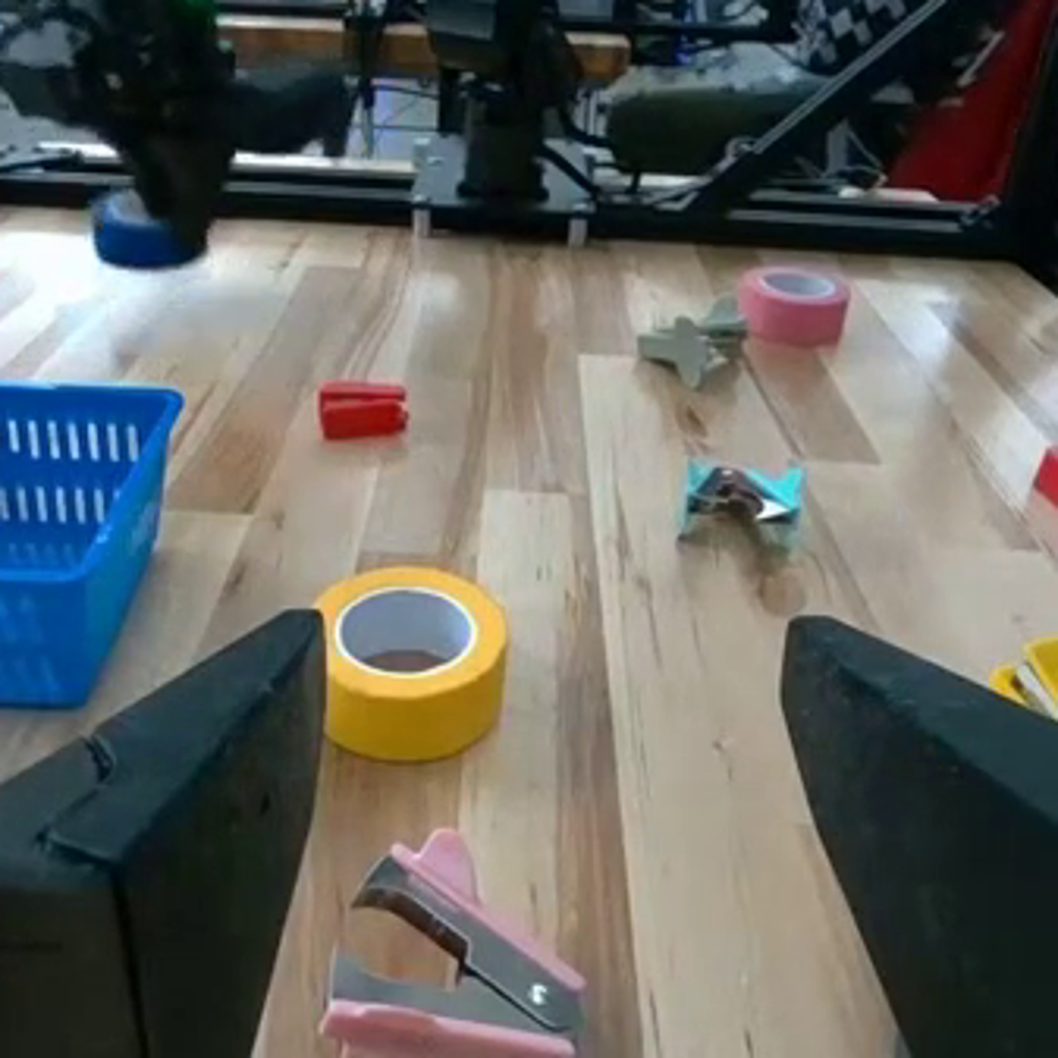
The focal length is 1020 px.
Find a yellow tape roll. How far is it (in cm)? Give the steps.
Location: (415, 629)
Edge pixels: (409, 570), (423, 758)
Span in the image = √((423 − 409)² + (758 − 570)²) = 189 px
Physical span ≈ 6.0 cm
Distance = focal length × physical span / span in the image = 1020 × 6.0 / 189 = 32.4 cm
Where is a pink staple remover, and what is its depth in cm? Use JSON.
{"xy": [507, 1012], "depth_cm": 22.0}
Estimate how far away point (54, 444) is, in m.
0.365
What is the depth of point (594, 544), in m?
0.396
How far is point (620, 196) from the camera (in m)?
0.737
